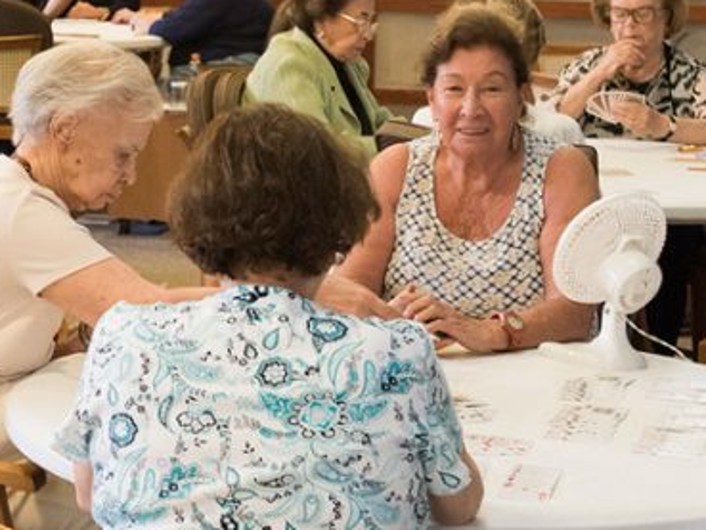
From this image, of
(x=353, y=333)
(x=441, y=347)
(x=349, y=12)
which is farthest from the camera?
(x=349, y=12)

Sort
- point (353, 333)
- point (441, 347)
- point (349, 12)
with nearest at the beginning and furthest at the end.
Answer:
point (353, 333) → point (441, 347) → point (349, 12)

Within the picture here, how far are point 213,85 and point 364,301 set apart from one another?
12.2ft

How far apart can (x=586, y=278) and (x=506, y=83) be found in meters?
0.67

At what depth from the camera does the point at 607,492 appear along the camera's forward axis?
112 inches

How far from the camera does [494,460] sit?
9.77 ft

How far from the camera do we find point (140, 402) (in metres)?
2.50

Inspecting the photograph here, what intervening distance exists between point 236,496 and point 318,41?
3.83m

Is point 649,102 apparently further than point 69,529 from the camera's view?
Yes

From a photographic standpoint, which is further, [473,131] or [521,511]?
[473,131]

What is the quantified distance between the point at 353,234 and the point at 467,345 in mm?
1080

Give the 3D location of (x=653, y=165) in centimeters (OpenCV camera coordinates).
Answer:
(80, -27, 577)

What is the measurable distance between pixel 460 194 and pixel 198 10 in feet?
17.1

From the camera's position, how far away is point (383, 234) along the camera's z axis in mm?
4178

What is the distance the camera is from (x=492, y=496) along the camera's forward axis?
9.20 feet

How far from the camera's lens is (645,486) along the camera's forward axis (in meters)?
2.88

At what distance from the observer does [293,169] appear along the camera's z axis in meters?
2.65

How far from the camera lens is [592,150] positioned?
459cm

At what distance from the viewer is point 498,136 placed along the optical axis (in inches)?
163

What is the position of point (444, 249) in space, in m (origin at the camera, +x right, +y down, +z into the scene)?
(0.17, -0.03, 4.13)

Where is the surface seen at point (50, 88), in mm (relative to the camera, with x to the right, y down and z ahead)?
(-495, -288, 3469)

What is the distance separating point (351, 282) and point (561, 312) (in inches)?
15.4

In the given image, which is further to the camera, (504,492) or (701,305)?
(701,305)
